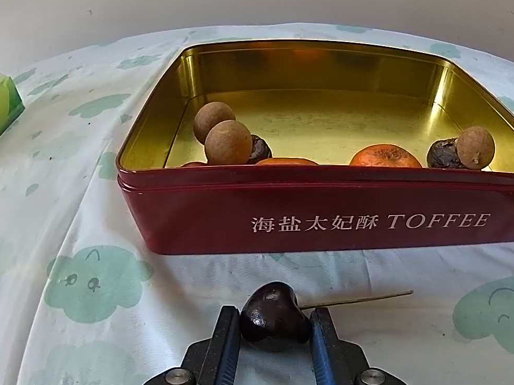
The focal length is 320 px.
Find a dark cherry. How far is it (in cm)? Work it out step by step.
Pixel: (272, 320)
Endpoints: (265, 284), (279, 347)
Size in the image = sqrt((279 - 265)^2 + (347 - 284)^2) = 65 px
Actual size ≈ 2.4 cm
Distance = focal length * actual size / size in the image = 320 * 2.4 / 65 = 11.8 cm
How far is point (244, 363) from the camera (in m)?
0.119
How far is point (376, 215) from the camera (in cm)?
13.6
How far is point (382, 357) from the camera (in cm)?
12.0
